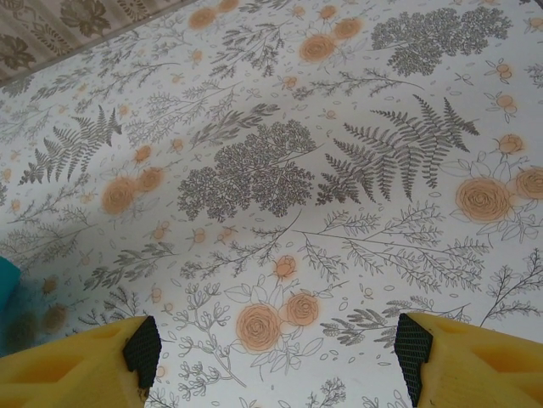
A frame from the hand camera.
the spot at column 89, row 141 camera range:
0.422 m
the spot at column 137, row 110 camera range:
0.419 m
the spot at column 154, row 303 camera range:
0.317 m
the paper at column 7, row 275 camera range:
0.348 m
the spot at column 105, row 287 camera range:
0.337 m
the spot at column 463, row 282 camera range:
0.255 m
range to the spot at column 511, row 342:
0.071 m
